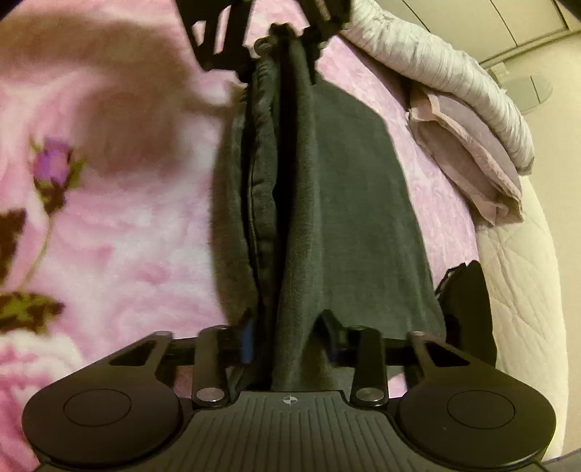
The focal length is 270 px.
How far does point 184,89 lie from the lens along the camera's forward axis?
0.18 metres

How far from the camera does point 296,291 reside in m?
0.11

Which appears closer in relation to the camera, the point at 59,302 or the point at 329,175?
the point at 59,302

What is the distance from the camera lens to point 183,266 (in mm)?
153

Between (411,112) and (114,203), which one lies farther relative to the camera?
(411,112)

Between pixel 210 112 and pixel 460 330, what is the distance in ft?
1.18

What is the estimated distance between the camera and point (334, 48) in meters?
0.42

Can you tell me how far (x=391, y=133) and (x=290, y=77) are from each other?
1.182 ft

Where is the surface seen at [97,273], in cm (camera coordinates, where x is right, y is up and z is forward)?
(-10.0, -1.0, 11.8)

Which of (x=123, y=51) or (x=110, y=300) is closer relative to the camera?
(x=110, y=300)

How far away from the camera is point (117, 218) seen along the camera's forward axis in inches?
5.26

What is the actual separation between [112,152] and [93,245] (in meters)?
0.06

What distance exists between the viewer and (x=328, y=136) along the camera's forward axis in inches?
8.54

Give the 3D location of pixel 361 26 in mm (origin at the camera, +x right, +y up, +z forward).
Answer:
(164, 501, 430)

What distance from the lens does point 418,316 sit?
0.745 ft

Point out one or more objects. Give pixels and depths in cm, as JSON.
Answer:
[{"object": "striped grey duvet", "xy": [446, 73], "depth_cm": 45.0}, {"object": "crumpled mauve pillowcase", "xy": [472, 163], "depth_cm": 56.1}]

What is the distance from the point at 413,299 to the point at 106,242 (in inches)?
9.46

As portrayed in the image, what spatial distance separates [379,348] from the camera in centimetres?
8.1
